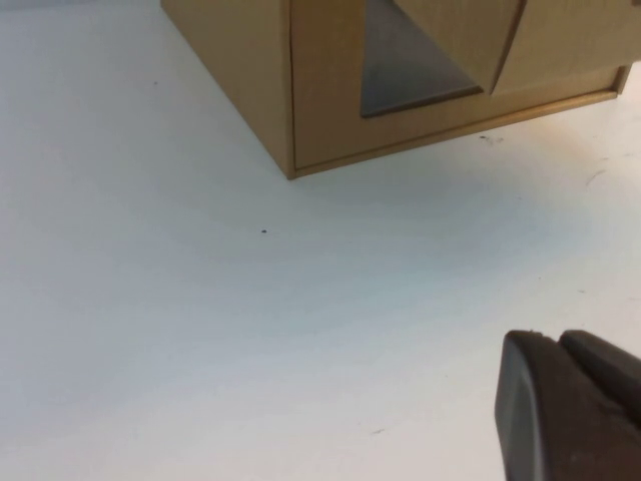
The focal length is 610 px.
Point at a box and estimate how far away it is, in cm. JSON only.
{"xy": [339, 82], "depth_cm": 36.8}
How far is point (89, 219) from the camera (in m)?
0.38
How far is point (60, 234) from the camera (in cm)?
36.5
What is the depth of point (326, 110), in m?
0.38
